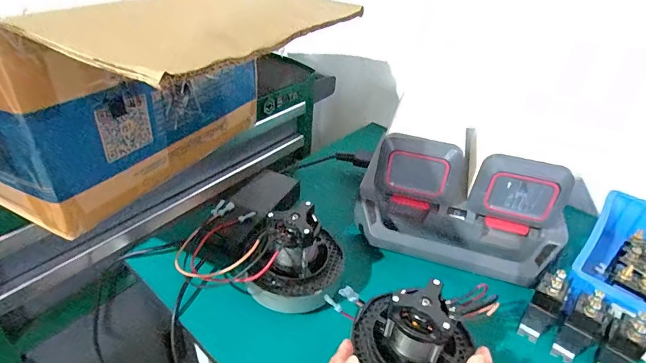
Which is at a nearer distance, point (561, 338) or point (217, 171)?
point (561, 338)

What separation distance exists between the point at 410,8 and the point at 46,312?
1000 mm

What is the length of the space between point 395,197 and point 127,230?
1.313ft

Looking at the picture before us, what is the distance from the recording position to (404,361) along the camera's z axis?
39.2 centimetres

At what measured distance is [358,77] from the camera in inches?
35.09

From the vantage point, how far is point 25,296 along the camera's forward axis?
1.625 ft

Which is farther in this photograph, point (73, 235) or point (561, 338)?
point (561, 338)

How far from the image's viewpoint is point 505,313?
0.491m

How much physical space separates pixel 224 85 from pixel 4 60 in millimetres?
234

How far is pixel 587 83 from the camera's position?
83.5 cm

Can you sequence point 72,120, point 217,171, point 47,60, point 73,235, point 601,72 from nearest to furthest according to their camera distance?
point 47,60
point 72,120
point 73,235
point 217,171
point 601,72

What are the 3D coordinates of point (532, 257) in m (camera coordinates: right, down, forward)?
(0.277, 0.101, 0.515)

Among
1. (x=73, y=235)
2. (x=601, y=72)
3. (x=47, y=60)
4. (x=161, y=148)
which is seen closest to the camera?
(x=47, y=60)

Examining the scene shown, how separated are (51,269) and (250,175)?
0.345m

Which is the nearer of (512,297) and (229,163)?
(512,297)

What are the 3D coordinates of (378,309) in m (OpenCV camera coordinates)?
(0.063, 0.145, 0.443)

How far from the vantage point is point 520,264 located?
511 mm

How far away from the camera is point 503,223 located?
1.749 feet

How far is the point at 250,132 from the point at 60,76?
1.378 feet

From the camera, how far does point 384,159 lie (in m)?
0.546

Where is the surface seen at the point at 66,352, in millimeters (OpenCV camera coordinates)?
(-388, 259, 590)

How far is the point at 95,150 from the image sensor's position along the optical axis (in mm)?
364

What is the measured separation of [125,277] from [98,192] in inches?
10.89
